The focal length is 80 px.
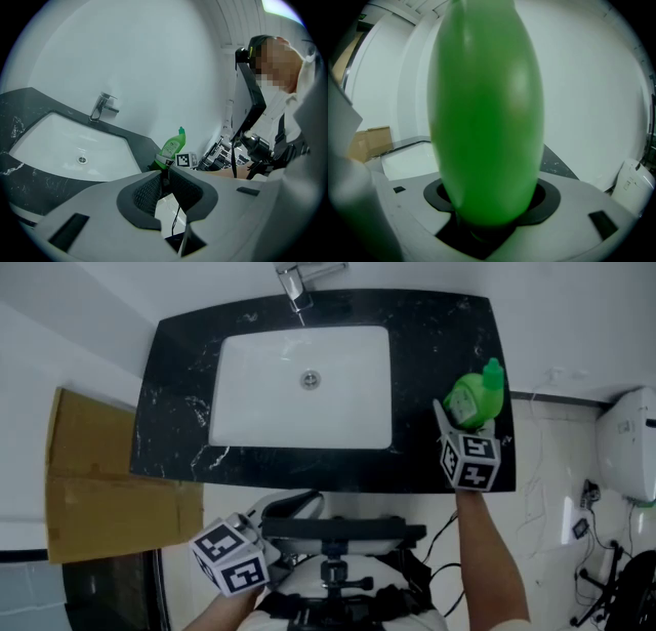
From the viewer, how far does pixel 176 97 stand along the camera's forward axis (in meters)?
0.716

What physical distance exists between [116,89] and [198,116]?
1.141m

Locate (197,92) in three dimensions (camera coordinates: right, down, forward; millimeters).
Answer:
(420, -483, 879)

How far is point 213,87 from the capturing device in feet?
3.576

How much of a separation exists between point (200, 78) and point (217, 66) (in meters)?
0.580

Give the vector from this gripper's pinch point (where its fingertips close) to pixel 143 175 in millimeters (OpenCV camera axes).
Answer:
(-33, 1, -26)

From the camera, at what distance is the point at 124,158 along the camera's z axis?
11.71 inches

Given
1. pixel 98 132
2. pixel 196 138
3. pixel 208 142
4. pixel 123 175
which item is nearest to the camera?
pixel 123 175

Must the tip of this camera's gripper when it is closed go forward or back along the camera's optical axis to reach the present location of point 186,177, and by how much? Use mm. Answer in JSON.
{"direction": "back", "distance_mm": 38}

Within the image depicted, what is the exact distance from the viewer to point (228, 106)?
2.056 meters

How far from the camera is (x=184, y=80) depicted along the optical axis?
0.675 m

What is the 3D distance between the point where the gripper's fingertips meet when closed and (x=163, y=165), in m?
0.293

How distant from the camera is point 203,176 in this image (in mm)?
69

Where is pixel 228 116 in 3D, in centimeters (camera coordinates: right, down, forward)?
(282.1, -59.5, 282.4)

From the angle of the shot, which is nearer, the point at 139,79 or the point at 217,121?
the point at 139,79

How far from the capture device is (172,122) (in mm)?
841

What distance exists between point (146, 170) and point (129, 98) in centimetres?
44.7

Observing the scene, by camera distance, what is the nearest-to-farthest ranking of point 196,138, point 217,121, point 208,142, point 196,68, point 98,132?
point 98,132
point 196,68
point 196,138
point 217,121
point 208,142

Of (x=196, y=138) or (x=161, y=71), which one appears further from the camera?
(x=196, y=138)

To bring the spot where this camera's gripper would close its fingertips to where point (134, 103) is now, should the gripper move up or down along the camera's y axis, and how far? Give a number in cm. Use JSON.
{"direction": "up", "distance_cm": 23.8}

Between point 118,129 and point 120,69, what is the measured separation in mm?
382

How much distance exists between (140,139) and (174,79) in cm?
58.2

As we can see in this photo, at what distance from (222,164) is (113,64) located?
412.8cm

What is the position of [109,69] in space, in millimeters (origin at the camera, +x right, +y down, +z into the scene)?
(-307, -342, 310)

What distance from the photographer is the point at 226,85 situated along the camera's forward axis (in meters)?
1.459

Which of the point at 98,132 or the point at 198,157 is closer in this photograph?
the point at 98,132

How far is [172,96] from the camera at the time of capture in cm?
67.8
